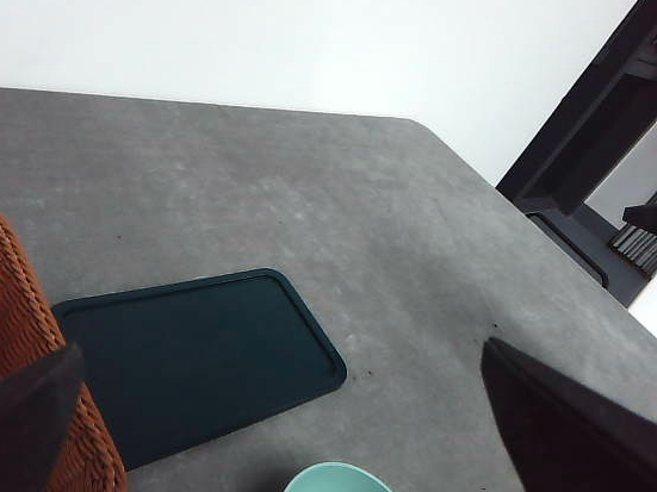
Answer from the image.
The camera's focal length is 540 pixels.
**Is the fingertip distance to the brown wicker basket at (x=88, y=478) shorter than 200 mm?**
Nope

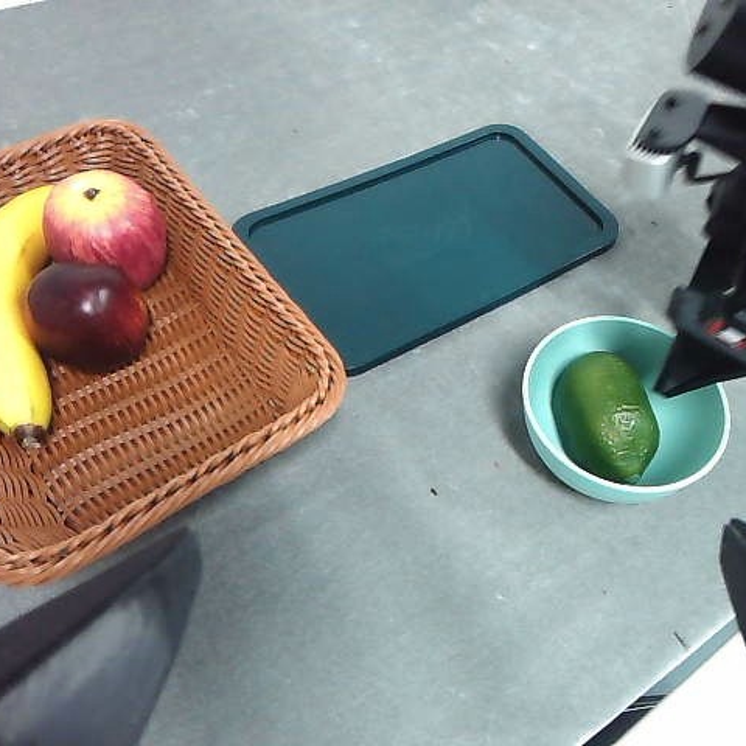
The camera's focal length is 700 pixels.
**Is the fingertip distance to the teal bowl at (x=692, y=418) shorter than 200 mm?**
Nope

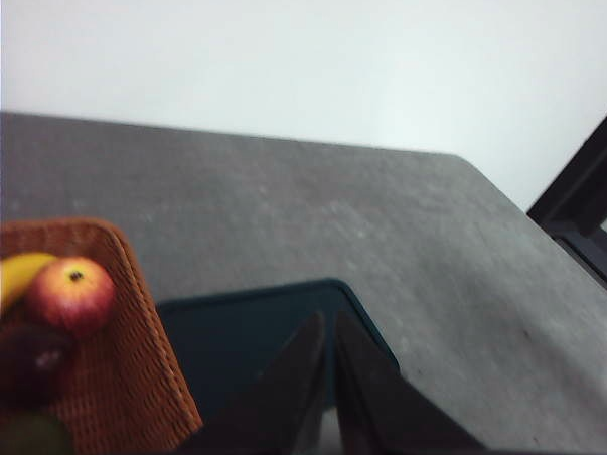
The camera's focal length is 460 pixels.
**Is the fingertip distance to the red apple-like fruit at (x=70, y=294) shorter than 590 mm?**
Yep

